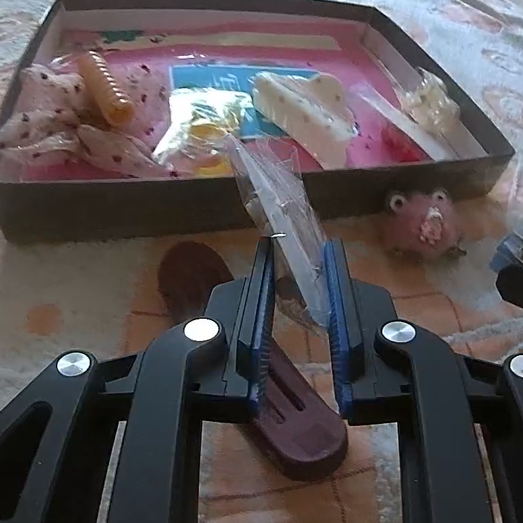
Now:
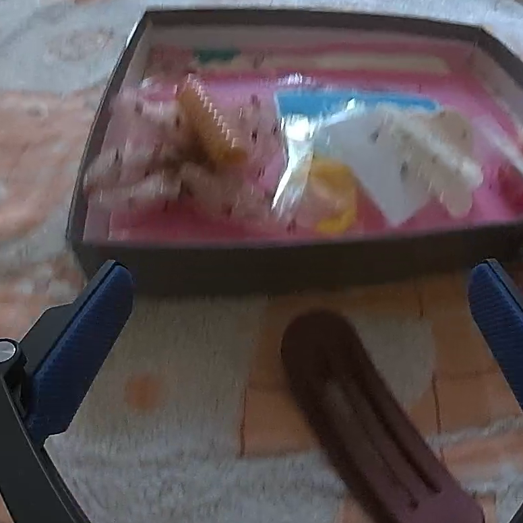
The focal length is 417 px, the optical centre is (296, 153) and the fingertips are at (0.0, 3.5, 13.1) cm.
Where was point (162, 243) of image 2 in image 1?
[56, 182]
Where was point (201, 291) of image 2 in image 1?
[93, 230]
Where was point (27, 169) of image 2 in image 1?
out of view
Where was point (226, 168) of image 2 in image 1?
[118, 126]
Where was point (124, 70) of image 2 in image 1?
[36, 48]
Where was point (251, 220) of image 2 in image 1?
[138, 168]
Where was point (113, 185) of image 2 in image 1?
[21, 142]
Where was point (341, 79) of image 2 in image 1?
[234, 55]
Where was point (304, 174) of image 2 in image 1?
[186, 129]
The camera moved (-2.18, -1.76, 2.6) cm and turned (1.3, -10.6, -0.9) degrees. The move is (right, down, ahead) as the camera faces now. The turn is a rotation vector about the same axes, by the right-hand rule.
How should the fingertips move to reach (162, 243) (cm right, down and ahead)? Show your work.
Same point in image 1: (56, 182)
Lens distortion: large, but it has little effect on this depth
Corrected for the turn = (56, 182) rotated by (-1.3, 10.6, 0.9) degrees = (149, 186)
Parallax in y = 186 − 243 = -57 px
Pixels from centre = 186 − 153 = 33 px
Depth = (focal length × move down − pixels from centre × move ahead) ÷ parallax = (417 × (-1.76) − 33 × 2.6) ÷ (-57) = (-733.92 − 85.8) ÷ (-57) = -819.72 ÷ (-57) = 14.4 cm
Right of the camera ≈ -4.9 cm
Down from the camera ≈ 3.3 cm
From the fingertips = (right, down, depth) − fingertips = (-4.9, 3.3, 14.4) − (0.0, 3.5, 13.1) = (-4.9, -0.2, 1.3) cm
If I closed now, would that point be between the fingertips? maybe
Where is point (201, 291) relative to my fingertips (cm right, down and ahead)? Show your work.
Same point in image 1: (93, 230)
Lens distortion: large, but it has little effect on this depth
Corrected for the turn = (93, 230) rotated by (-1.3, 10.6, 0.9) degrees = (180, 232)
Parallax in y = 232 − 291 = -59 px
Pixels from centre = 232 − 153 = 79 px
Depth = (focal length × move down − pixels from centre × move ahead) ÷ parallax = (417 × (-1.76) − 79 × 2.6) ÷ (-59) = (-733.92 − 205.4) ÷ (-59) = -939.32 ÷ (-59) = 15.9 cm
Right of the camera ≈ -3.9 cm
Down from the camera ≈ 5.6 cm
From the fingertips = (right, down, depth) − fingertips = (-3.9, 5.6, 15.9) − (0.0, 3.5, 13.1) = (-3.9, 2.1, 2.8) cm
If I closed now, would that point be between the fingertips? no
